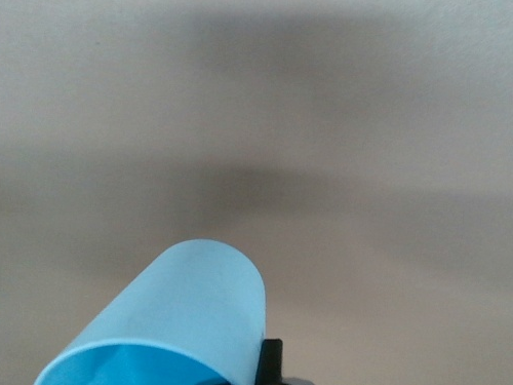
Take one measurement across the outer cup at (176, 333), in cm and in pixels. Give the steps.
Physical size ≈ 7.2 cm
Edges: (64, 349), (264, 322)
Size in pixels = √((264 - 64)² + (349 - 322)²) = 202 px
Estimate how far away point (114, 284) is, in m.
0.39
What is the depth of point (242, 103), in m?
0.28
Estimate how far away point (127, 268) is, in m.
0.38
